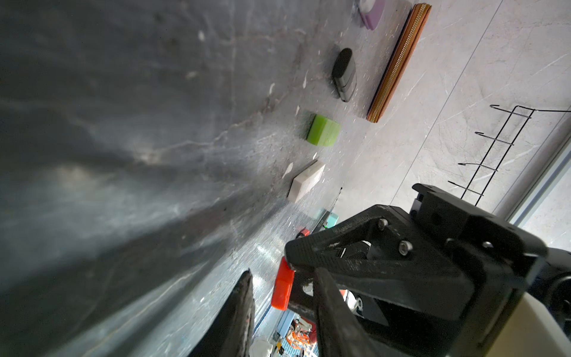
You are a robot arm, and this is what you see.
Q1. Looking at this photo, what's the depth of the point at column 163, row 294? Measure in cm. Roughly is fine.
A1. 7

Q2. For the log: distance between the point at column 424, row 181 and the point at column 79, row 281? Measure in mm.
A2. 819

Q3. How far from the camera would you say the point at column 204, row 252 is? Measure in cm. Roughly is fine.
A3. 8

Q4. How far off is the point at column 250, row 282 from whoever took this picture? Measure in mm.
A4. 94

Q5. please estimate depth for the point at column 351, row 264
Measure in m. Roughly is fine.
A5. 0.10

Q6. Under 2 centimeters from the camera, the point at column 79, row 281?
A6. no

